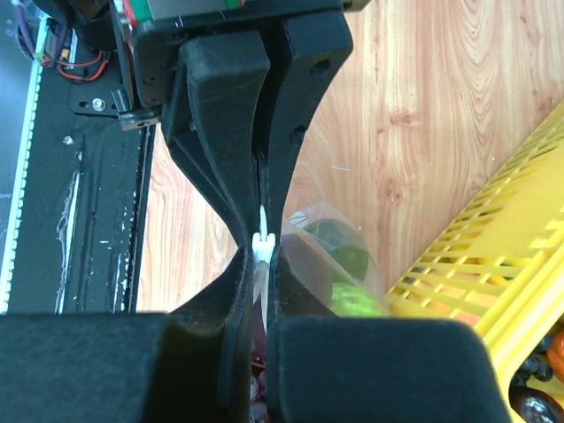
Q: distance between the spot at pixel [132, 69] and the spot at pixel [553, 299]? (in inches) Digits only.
7
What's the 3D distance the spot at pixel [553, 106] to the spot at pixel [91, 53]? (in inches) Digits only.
22
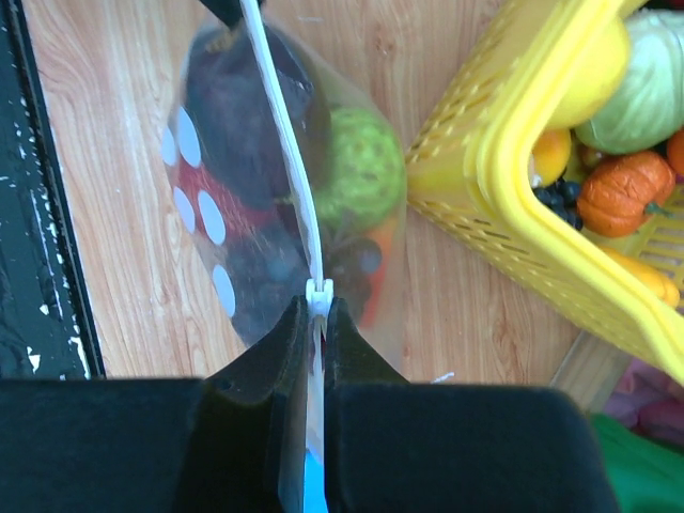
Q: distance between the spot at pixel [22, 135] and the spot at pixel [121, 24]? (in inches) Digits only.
4
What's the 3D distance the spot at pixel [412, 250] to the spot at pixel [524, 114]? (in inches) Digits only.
10
